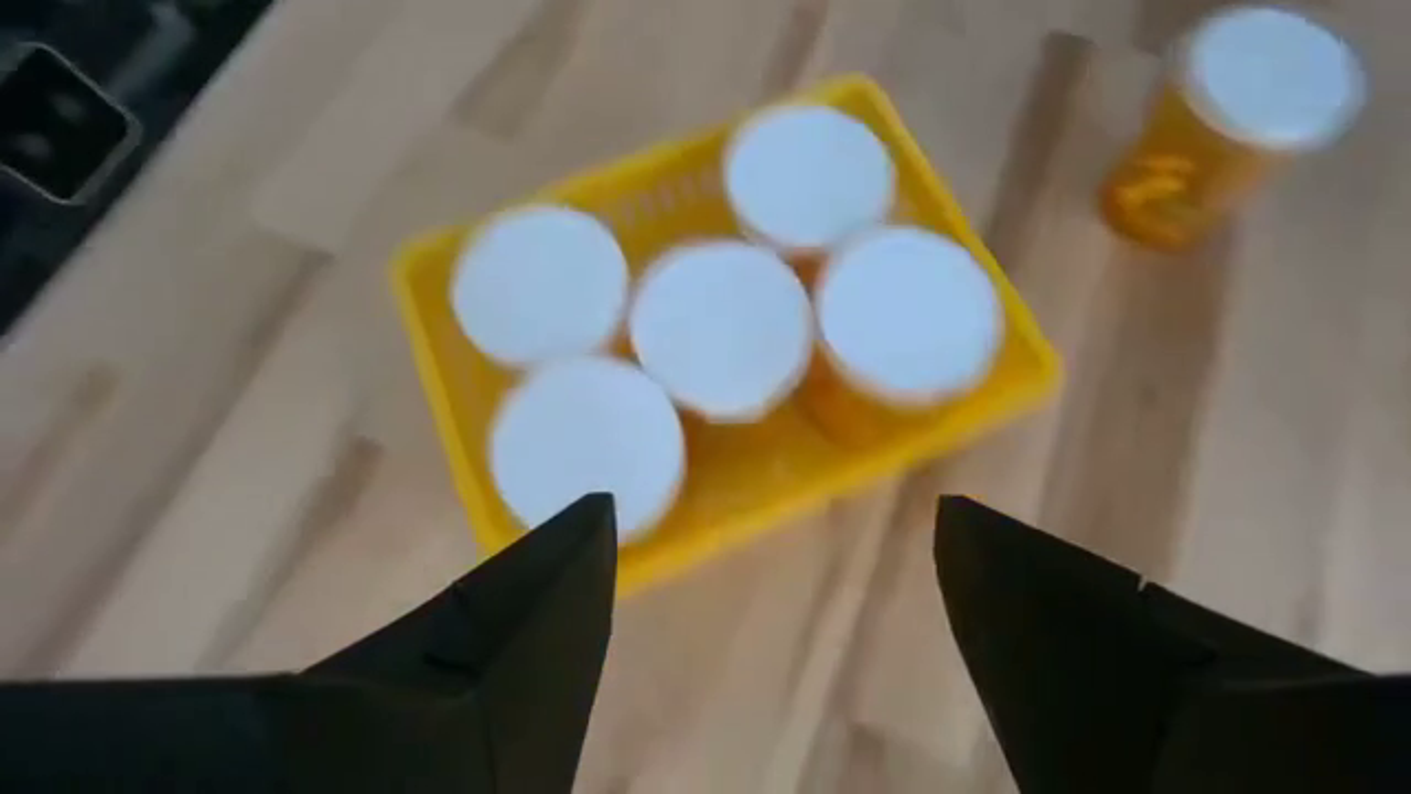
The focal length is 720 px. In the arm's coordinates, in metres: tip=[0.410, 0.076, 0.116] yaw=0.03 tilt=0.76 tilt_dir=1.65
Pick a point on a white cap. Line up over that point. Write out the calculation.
White cap: at (541, 267)
Spot straight below the gripper: (774, 610)
Gap right in the image ≈ -0.059 m
Gap up in the image ≈ 0.077 m
Image right, in the arm's axes = (cos(yaw), sin(yaw)) = (cos(0.03), sin(0.03)) = (1.000, 0.030)
Image up, in the arm's axes = (-sin(yaw), cos(yaw)) = (-0.030, 1.000)
Move = gap right · image right + gap up · image up = -0.059 · (1.000, 0.030) + 0.077 · (-0.030, 1.000) = (-0.061, 0.075) m
Goal = tip + move = (0.410, 0.076) + (-0.061, 0.075) = (0.349, 0.151) m
Length of the move = √((-0.061)² + 0.075²) = 0.097 m
Already lined up (within 0.02 m)? 0.097 ≥ 0.02, so no
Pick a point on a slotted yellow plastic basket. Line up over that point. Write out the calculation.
Slotted yellow plastic basket: at (766, 473)
Spot straight below the gripper: (774, 610)
Gap right in the image ≈ -0.002 m
Gap up in the image ≈ 0.028 m
Image right, in the arm's axes = (cos(yaw), sin(yaw)) = (cos(0.03), sin(0.03)) = (1.000, 0.030)
Image up, in the arm's axes = (-sin(yaw), cos(yaw)) = (-0.030, 1.000)
Move = gap right · image right + gap up · image up = -0.002 · (1.000, 0.030) + 0.028 · (-0.030, 1.000) = (-0.003, 0.028) m
Goal = tip + move = (0.410, 0.076) + (-0.003, 0.028) = (0.407, 0.104) m
Length of the move = √((-0.003)² + 0.028²) = 0.028 m
Already lined up (within 0.02 m)? 0.028 ≥ 0.02, so no
